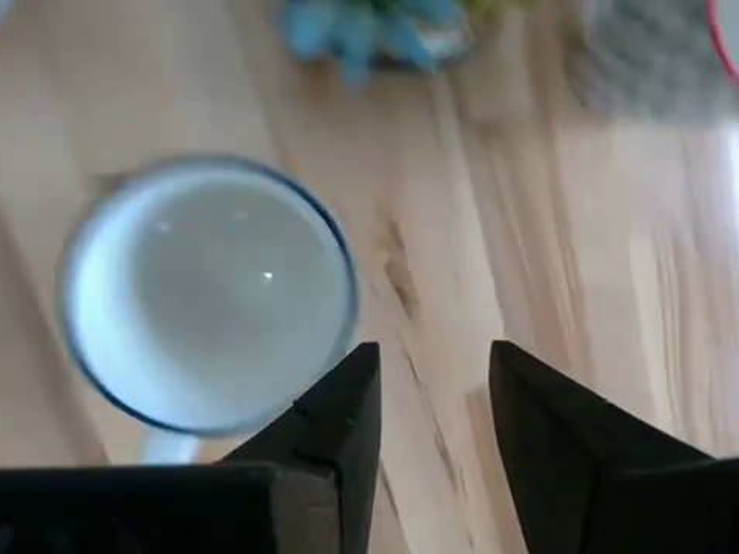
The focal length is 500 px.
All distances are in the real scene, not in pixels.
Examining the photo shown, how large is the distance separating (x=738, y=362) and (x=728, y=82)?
0.178 m

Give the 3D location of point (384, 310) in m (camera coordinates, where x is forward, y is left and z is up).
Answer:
(0.270, -0.008, -0.018)

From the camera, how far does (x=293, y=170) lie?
0.823 ft

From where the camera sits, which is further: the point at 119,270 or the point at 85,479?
the point at 119,270

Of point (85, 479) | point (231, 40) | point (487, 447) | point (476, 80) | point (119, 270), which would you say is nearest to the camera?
point (85, 479)

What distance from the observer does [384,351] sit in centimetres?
27.4

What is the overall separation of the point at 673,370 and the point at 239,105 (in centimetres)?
30.1

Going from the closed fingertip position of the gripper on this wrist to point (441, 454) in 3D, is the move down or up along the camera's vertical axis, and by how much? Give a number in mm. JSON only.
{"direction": "down", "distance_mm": 85}

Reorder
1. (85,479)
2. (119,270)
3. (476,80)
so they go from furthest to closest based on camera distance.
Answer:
1. (476,80)
2. (119,270)
3. (85,479)

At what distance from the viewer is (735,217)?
29.9cm

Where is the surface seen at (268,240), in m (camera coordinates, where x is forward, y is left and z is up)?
(0.152, 0.030, 0.011)

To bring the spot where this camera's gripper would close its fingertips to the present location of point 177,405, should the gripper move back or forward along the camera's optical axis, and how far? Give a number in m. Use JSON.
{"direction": "forward", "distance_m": 0.047}

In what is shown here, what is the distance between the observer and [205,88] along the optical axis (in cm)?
23.8

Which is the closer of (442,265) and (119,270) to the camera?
(119,270)

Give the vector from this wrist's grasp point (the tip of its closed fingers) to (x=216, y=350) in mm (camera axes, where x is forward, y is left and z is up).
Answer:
(47, 63, -4)

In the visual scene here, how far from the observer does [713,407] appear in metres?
0.319

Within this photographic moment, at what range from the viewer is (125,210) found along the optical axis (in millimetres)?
143

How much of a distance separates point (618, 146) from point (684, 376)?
0.155m

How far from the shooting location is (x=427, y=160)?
10.30 inches

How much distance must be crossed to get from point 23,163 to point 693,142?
354 mm

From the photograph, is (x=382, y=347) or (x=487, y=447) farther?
(x=487, y=447)

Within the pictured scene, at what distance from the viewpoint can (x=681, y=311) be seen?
30.3 centimetres

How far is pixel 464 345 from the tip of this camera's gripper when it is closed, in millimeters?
178

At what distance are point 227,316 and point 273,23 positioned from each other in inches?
6.17

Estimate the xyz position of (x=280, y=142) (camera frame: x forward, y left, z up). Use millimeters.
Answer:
(248, 43, 66)

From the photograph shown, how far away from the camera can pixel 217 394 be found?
6.19 inches
